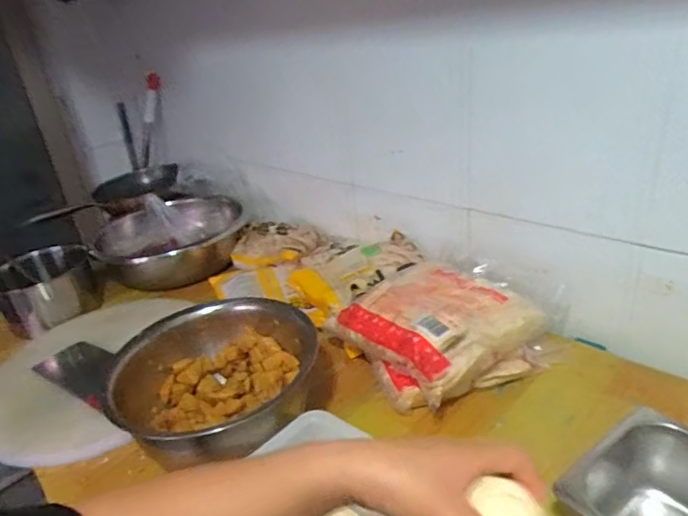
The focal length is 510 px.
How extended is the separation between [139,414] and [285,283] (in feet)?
1.240

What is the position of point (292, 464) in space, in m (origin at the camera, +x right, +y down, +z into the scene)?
(-0.033, 0.134, 0.332)

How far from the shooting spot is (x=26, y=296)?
109.9cm

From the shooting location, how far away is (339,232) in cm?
130.7

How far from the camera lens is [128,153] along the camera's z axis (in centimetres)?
196.6

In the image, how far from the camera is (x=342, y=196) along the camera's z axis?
4.097 ft

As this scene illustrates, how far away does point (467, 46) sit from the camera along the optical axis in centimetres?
94.2

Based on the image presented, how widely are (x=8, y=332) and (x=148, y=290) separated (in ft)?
1.011

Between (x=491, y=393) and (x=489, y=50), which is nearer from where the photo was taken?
(x=491, y=393)

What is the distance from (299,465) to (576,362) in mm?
612

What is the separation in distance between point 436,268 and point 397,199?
25.3 centimetres

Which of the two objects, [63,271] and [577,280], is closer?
[577,280]

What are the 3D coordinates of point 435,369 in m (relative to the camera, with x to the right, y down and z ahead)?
(0.124, 0.152, 0.699)

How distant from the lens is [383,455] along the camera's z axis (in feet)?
1.064

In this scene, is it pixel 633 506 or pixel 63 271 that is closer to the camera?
pixel 633 506

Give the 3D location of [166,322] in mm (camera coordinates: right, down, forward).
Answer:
(-275, 100, 795)

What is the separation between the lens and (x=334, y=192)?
1.269 metres

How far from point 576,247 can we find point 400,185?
392mm

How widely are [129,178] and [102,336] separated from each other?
34.01 inches

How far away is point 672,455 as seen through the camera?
564 millimetres

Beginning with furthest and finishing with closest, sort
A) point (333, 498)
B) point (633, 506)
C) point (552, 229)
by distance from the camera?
point (552, 229) > point (633, 506) > point (333, 498)

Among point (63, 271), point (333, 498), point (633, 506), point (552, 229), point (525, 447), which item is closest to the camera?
point (333, 498)

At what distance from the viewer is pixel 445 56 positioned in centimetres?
97.4
